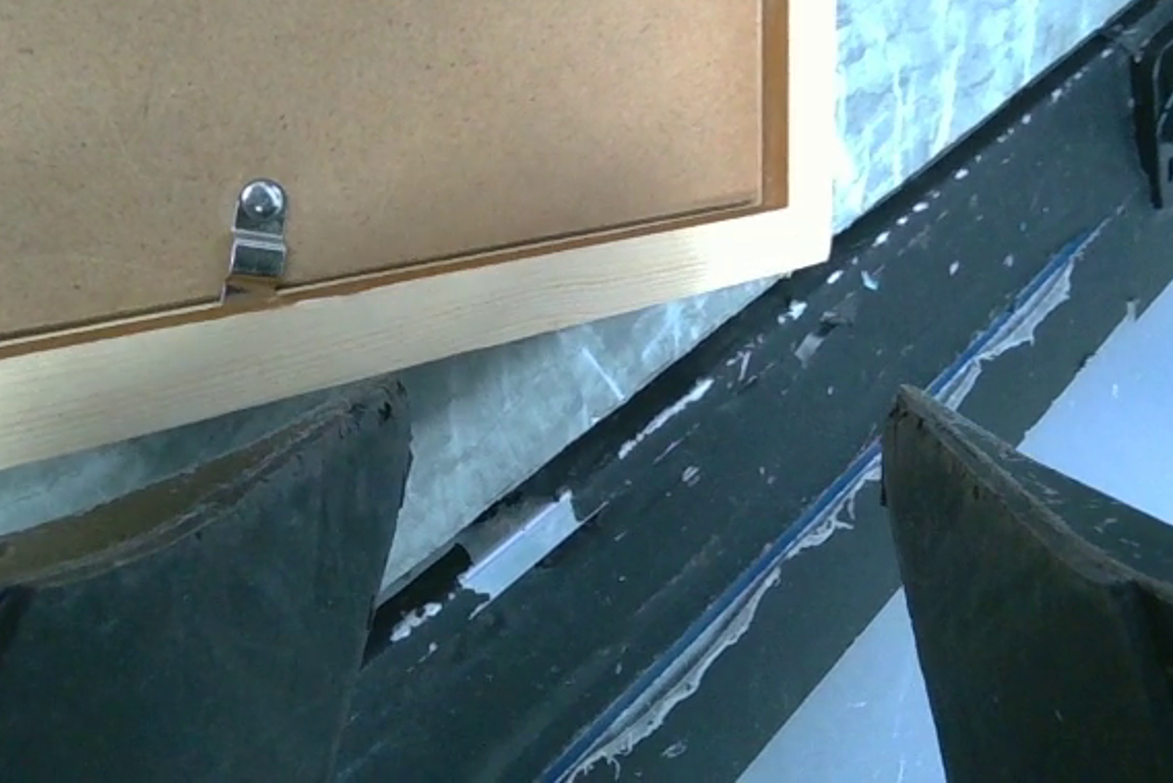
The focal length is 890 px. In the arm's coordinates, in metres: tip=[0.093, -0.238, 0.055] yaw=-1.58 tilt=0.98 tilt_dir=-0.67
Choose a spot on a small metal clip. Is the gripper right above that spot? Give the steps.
Small metal clip: at (261, 213)
Going straight down, the gripper lands at: (499, 346)
Error right in the picture ≈ -0.048 m
Error up in the picture ≈ 0.031 m
Picture right, in the arm's axes = (cos(yaw), sin(yaw)) = (cos(-1.58), sin(-1.58)) = (-0.009, -1.000)
Picture up, in the arm's axes = (-sin(yaw), cos(yaw)) = (1.000, -0.009)
Move = error right × picture right + error up × picture up = -0.048 × (-0.009, -1.000) + 0.031 × (1.000, -0.009) = (0.031, 0.048) m
Target = tip + move = (0.093, -0.238) + (0.031, 0.048) = (0.124, -0.190) m
Distance to move = √(0.031² + 0.048²) = 0.057 m
Lined up (within 0.02 m)? 0.057 ≥ 0.02, so no
